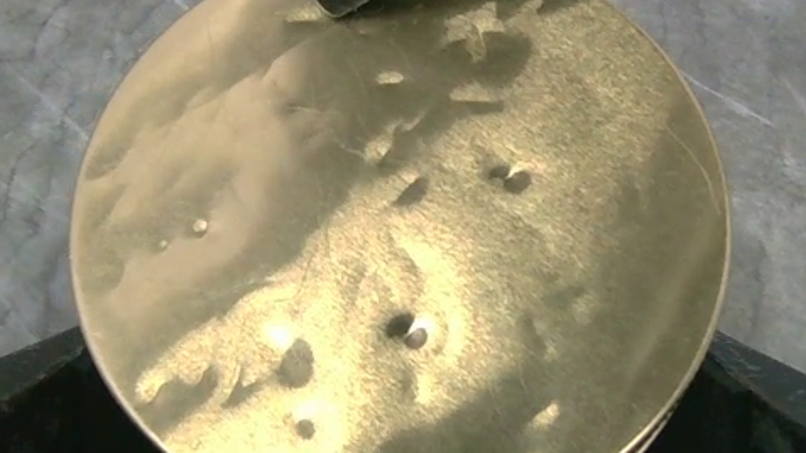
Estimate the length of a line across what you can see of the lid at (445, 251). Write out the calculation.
True span ≈ 7.8 cm
Opposite edges: (73, 286), (729, 226)
Span in pixels = √((729 − 73)² + (286 − 226)²) = 659 px
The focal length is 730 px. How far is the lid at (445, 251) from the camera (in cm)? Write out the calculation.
Distance = focal length × true span / span in pixels = 730 × 7.8 / 659 = 8.6 cm
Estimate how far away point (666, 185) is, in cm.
9.1
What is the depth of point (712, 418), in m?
0.096
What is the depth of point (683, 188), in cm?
9.1
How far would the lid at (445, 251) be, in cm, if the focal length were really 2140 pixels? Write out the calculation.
Distance = focal length × true span / span in pixels = 2140 × 7.8 / 659 = 25.3 cm
